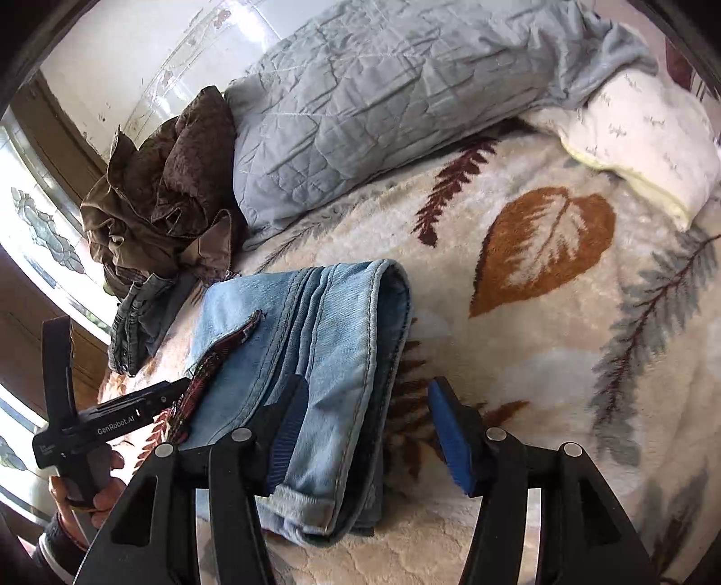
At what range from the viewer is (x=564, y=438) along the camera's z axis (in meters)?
0.098

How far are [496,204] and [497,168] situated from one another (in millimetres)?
63

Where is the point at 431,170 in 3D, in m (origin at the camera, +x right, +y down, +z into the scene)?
(0.077, -0.161, 0.293)

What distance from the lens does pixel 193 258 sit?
40.2 cm

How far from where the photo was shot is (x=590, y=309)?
13.3 cm

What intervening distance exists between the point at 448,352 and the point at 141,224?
528 millimetres

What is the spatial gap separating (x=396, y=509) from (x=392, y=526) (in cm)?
1.1

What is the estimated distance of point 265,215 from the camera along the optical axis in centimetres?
37.5

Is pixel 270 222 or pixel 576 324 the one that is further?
pixel 270 222

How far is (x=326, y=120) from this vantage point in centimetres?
27.4

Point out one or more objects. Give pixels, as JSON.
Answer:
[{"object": "jeans", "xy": [316, 342]}, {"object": "window", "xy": [41, 234]}, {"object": "white pillow", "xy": [645, 140]}]

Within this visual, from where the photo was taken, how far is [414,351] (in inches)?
7.03

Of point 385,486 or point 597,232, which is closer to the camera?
point 385,486

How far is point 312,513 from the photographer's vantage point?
89 mm

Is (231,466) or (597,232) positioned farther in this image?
(597,232)

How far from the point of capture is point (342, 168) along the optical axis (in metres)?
0.320

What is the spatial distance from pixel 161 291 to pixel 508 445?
0.513 metres

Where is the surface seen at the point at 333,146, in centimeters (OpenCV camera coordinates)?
(-3.9, -19.5, 29.5)
